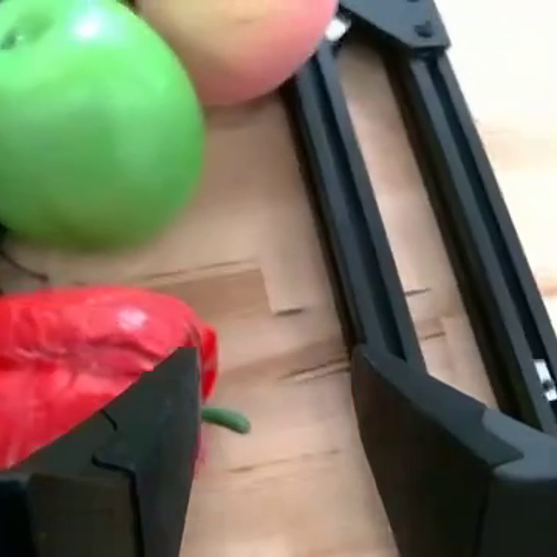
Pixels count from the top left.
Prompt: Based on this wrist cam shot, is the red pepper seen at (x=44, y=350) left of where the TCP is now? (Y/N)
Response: Y.

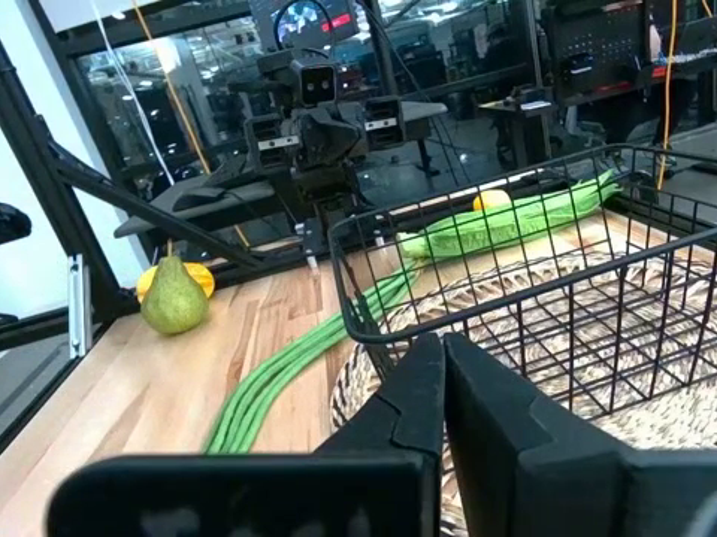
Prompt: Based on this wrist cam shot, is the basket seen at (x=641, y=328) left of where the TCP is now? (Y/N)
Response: N.

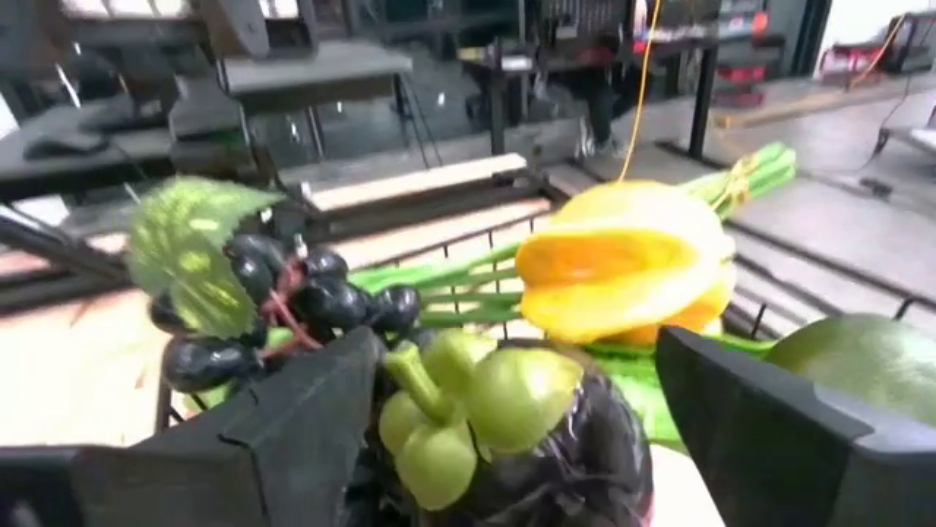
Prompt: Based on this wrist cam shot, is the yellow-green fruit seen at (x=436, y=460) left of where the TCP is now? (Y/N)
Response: Y.

